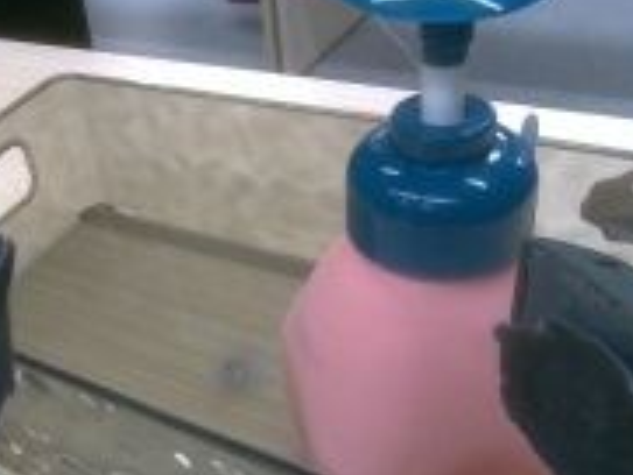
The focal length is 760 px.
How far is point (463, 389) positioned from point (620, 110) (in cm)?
175.4

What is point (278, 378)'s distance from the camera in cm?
29.2

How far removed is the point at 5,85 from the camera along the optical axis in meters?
0.516

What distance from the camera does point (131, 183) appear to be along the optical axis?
36.6 cm

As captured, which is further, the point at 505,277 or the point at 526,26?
the point at 526,26

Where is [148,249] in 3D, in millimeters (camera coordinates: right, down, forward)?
(-80, 6, 356)

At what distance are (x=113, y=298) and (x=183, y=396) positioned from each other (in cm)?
6.9

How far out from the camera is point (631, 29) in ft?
6.780

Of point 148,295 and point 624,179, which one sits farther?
point 148,295

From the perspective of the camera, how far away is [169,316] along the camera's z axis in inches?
12.59

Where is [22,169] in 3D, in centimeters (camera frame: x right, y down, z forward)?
(-17.0, -4.0, 42.0)

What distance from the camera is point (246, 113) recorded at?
317 mm

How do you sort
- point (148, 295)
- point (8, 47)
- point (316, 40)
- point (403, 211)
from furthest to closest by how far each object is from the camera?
point (316, 40) > point (8, 47) > point (148, 295) > point (403, 211)

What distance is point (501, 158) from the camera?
152 millimetres

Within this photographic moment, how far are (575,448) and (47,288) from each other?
289 mm

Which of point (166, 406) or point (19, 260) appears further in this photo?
point (19, 260)

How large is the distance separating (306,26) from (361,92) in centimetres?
140.3

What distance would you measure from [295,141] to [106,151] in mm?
102

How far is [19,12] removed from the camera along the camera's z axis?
1338mm

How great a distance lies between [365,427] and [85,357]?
173 millimetres

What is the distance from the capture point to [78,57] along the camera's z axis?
0.545m

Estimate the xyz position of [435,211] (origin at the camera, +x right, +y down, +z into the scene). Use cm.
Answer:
(2.2, -0.5, 14.8)

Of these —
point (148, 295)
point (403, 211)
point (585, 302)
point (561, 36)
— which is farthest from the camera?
point (561, 36)
